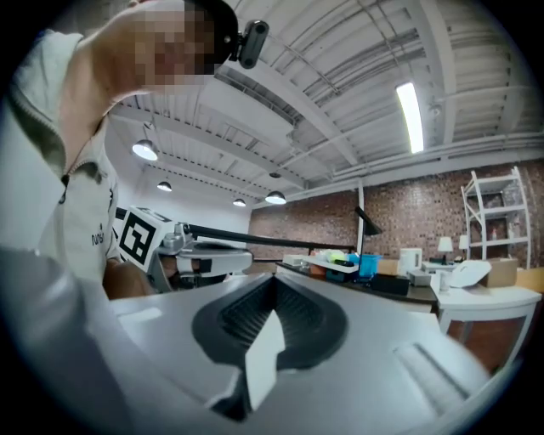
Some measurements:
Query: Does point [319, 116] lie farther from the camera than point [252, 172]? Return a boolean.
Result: false
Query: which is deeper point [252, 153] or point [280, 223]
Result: point [280, 223]
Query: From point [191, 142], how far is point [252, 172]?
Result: approx. 2.1m
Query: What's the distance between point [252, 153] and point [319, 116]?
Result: approx. 1.9m
